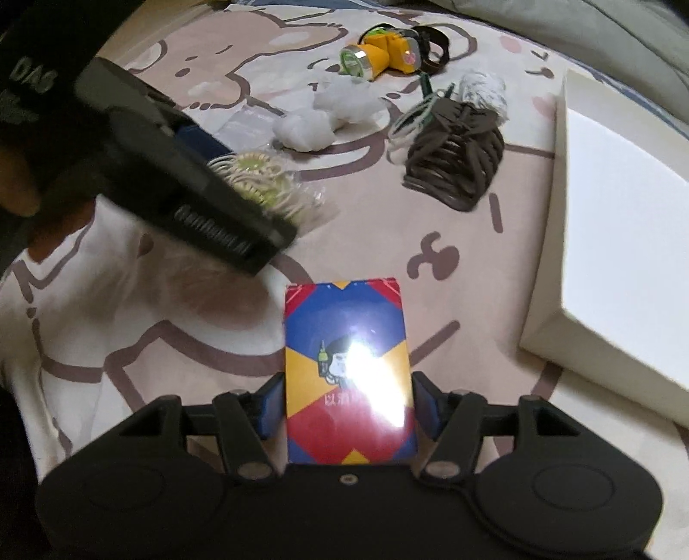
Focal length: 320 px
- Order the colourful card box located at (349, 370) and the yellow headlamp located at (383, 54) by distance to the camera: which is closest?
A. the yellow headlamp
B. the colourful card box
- B
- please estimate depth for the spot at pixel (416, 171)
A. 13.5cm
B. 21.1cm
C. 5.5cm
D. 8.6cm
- B
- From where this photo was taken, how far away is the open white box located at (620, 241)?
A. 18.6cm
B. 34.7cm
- A
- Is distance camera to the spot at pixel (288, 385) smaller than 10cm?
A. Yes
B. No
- B
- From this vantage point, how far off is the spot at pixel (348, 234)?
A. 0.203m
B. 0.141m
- A
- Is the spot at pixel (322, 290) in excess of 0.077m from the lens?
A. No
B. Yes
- B
